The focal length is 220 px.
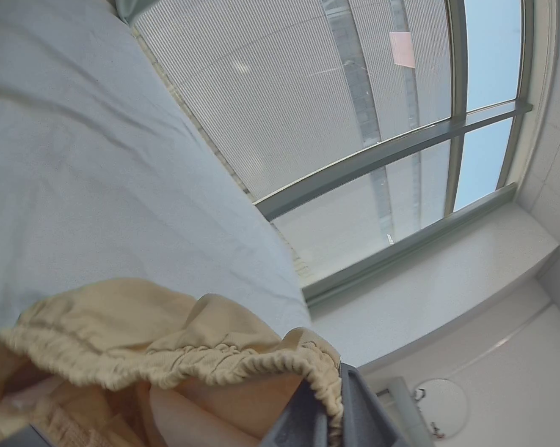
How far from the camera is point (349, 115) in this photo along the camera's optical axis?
1257 millimetres

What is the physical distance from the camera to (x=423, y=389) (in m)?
1.528

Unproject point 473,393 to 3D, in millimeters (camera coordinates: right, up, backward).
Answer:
(1878, -1704, -1225)

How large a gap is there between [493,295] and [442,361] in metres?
0.900

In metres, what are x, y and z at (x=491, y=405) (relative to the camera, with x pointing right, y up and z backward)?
(2.024, -1.806, -1.040)

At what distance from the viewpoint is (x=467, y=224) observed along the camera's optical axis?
1759mm

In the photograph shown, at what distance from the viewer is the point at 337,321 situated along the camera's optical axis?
1.853 m

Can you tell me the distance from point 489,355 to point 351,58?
292.3cm

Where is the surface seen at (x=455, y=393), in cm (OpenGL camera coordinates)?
(170.8, -171.1, -133.1)

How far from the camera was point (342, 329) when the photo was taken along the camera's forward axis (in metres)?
1.788

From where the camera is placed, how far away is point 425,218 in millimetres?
1889

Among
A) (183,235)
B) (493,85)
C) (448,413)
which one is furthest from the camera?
(448,413)

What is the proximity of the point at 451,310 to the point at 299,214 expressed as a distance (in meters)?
1.555

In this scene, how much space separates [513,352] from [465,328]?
2.137 feet

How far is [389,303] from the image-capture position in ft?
5.656

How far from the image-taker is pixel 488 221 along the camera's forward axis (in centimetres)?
167.6

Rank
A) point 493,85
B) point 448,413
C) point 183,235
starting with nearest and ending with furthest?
point 183,235
point 493,85
point 448,413

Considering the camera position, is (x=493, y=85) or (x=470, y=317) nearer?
(x=493, y=85)

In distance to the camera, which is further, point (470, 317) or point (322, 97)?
point (470, 317)

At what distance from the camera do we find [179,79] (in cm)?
98.4

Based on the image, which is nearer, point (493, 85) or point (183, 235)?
point (183, 235)

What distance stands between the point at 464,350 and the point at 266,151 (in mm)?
2656

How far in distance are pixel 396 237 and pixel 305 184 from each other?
45.92 inches
